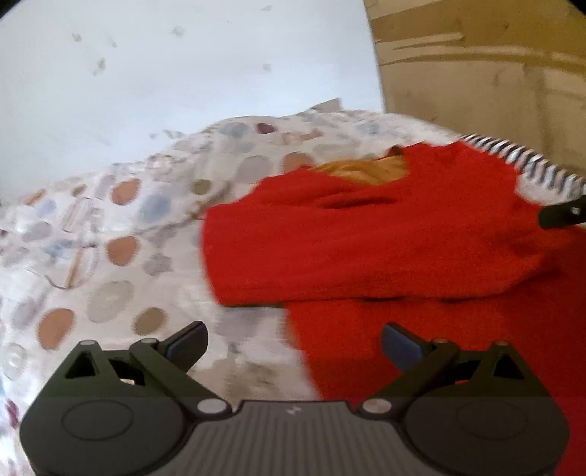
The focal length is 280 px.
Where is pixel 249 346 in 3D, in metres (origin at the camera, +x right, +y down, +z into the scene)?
(-0.032, 0.079, 0.195)

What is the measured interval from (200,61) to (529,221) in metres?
1.32

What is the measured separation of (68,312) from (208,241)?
7.89 inches

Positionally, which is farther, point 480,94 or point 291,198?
point 480,94

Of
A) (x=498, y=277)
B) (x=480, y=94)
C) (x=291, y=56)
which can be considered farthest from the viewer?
(x=291, y=56)

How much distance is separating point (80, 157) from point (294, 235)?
1330 mm

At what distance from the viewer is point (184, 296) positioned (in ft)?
0.85

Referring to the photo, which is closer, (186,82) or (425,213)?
(425,213)

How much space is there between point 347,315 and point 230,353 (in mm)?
89

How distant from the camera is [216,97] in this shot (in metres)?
1.14

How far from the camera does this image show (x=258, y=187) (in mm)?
360

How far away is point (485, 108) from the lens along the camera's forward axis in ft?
2.50

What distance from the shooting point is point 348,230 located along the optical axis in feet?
0.88

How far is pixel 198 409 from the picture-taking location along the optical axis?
5.4 cm

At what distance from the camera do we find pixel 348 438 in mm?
45

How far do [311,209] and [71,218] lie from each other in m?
0.43

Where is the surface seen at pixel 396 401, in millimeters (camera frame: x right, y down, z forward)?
(26, 40, 58)

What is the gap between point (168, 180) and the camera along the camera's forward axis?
41.2 centimetres

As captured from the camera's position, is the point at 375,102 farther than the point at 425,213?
Yes

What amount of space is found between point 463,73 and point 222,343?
3.766 ft

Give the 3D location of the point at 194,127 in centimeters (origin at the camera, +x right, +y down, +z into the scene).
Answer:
(-45.0, -50.9, 116.8)

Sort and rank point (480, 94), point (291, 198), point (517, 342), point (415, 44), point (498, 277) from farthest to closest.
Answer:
point (415, 44), point (480, 94), point (291, 198), point (498, 277), point (517, 342)

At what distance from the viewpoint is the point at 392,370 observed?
0.459 feet
